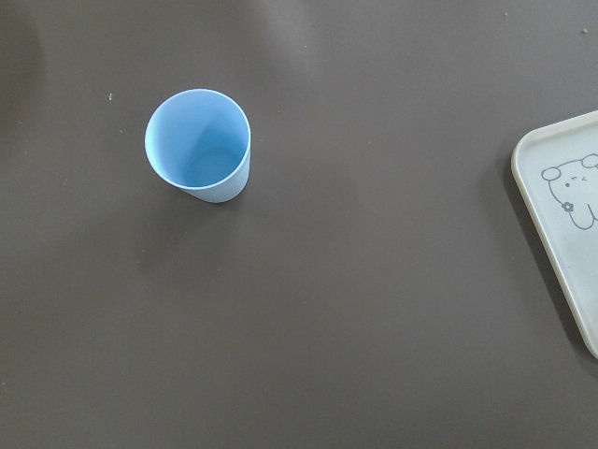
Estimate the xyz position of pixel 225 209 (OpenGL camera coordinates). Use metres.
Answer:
(-0.066, 0.016, -0.391)

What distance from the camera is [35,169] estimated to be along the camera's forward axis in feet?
1.29

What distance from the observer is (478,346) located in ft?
1.22

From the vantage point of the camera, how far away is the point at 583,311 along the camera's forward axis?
14.71 inches

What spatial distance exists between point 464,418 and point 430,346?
6.3cm

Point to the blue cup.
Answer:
(198, 144)

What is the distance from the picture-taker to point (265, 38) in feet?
1.39

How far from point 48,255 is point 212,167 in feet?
0.53

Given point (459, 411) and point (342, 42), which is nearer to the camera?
point (459, 411)

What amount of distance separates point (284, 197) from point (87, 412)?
24.3cm

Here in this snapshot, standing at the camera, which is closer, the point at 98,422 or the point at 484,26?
the point at 98,422

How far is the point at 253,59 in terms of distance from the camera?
418 mm

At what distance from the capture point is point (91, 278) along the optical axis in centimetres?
37.7

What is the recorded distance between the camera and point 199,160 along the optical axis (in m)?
0.40

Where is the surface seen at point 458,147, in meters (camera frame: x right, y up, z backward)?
(0.148, 0.074, -0.404)

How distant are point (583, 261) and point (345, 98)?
25.9 centimetres

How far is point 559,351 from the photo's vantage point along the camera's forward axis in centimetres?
37.1
